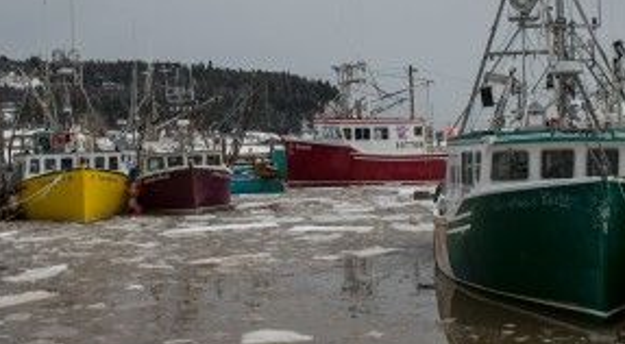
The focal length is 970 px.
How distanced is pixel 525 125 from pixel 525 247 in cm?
343

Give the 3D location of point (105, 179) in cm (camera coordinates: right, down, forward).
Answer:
(-665, 24, 3154)

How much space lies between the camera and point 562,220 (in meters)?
12.4

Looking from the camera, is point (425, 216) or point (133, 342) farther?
point (425, 216)

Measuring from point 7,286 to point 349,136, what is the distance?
106 feet

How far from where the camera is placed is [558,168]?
1356 centimetres

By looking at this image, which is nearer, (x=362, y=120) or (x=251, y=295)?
(x=251, y=295)

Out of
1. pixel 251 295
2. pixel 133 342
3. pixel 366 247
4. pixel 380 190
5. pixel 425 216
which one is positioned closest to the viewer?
pixel 133 342

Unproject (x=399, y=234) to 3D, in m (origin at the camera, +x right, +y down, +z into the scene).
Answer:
(2.24, 1.59, 24.78)

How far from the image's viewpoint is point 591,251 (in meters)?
12.2

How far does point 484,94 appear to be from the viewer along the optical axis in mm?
15622

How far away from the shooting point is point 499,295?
1398cm

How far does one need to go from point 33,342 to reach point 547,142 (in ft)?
24.0

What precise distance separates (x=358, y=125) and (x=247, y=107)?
5.87 metres

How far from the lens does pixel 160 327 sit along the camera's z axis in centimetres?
1318

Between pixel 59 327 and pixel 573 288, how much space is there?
6.84 meters

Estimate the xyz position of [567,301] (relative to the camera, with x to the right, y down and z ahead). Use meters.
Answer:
(3.37, 1.71, 12.74)

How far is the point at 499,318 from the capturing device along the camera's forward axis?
13.3 meters

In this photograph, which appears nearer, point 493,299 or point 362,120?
point 493,299

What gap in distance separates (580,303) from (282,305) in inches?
178

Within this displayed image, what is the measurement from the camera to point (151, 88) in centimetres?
3885

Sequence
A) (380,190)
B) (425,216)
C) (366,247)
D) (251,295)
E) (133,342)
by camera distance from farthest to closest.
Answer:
1. (380,190)
2. (425,216)
3. (366,247)
4. (251,295)
5. (133,342)

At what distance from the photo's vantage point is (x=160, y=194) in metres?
33.3
